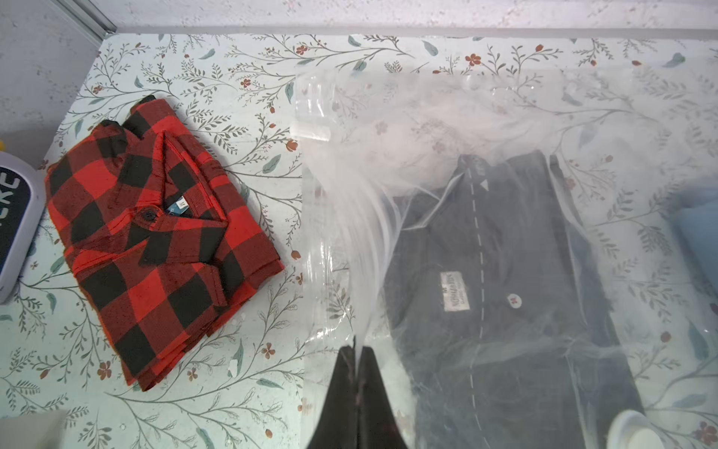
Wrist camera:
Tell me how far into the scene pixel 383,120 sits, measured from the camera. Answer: Its depth is about 31.7 cm.
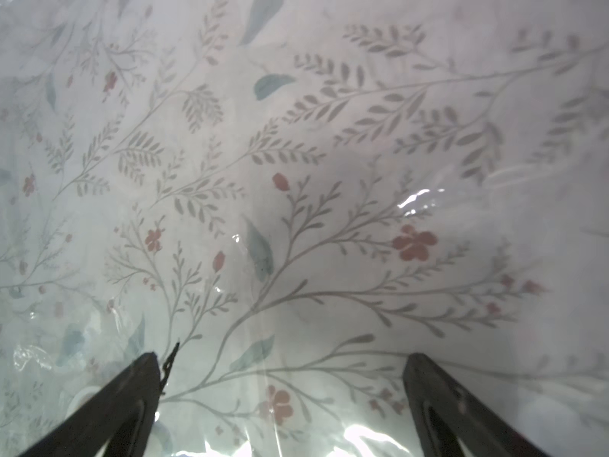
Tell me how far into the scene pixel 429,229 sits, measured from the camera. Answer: Its depth is about 10.6 cm.
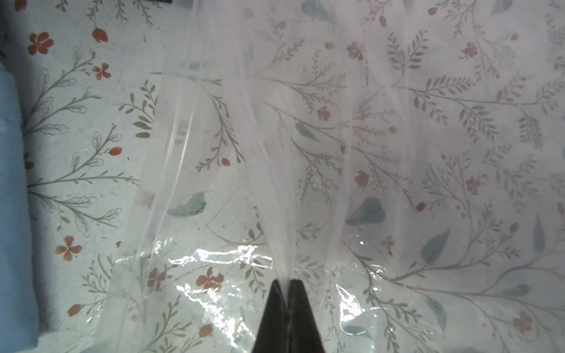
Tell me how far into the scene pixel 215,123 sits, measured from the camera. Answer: Its depth is about 17.2 cm.
